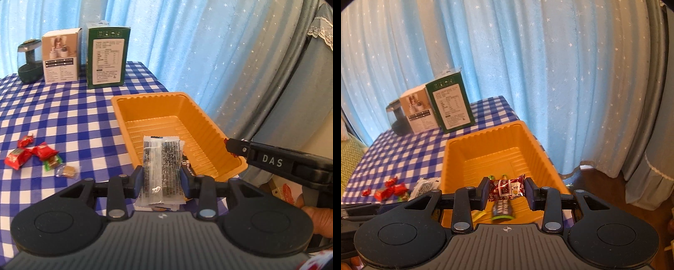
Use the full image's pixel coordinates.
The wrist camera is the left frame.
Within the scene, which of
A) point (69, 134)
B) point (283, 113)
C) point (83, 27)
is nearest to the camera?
point (69, 134)

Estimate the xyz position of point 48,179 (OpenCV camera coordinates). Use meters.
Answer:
(-0.218, 0.091, 0.228)

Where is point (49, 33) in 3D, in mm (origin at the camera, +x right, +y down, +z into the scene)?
(-394, -344, 351)

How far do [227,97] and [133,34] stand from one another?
802 mm

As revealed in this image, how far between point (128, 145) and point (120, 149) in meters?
0.08

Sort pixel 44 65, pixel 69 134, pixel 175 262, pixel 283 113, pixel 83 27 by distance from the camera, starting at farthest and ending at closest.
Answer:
pixel 283 113
pixel 83 27
pixel 44 65
pixel 69 134
pixel 175 262

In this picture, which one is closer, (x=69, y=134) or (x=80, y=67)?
(x=69, y=134)

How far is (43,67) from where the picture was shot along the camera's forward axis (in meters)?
0.43

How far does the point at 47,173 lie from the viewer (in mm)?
235

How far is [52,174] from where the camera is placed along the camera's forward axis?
23.8cm

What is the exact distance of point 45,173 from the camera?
0.764 feet

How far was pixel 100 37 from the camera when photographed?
0.35 meters

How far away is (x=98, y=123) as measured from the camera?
36.3cm

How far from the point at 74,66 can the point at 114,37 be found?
0.613 ft

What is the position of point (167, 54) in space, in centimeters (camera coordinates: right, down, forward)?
(3.0, -41.8, 76.9)

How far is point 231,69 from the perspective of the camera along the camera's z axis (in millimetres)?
889

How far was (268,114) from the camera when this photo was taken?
1007mm

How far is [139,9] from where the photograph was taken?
539mm

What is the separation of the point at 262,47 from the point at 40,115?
47.51 inches

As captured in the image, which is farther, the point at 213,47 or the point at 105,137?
the point at 213,47

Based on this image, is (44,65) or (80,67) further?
(80,67)

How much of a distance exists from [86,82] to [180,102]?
13.23 inches

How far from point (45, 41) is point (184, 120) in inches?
20.77
